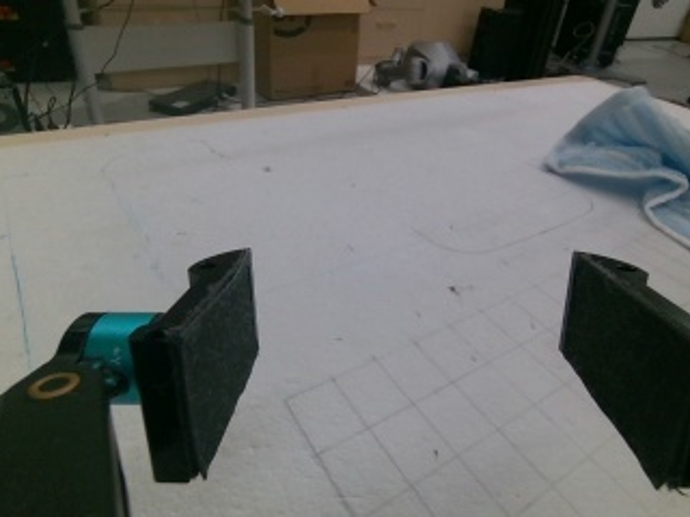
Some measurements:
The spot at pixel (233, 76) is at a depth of 2184 mm.
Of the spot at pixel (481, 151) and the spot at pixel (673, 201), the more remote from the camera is the spot at pixel (481, 151).
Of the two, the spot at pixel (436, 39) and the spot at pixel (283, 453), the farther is the spot at pixel (436, 39).
